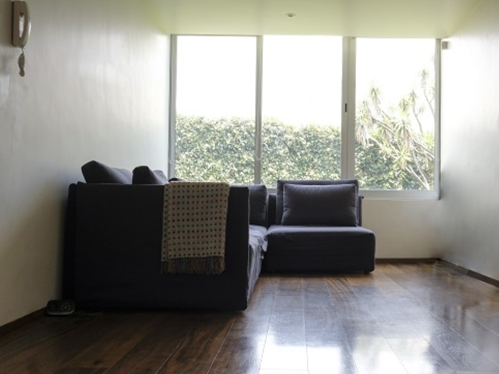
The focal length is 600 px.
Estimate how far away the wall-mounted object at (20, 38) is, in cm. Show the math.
Opposite edges: (21, 0), (21, 76)
Physical span ≈ 37.8 cm
Apparent span = 76 − 0 = 76 px
Depth = focal length × physical span ÷ apparent span = 600 × 37.8 ÷ 76 = 298.4 cm
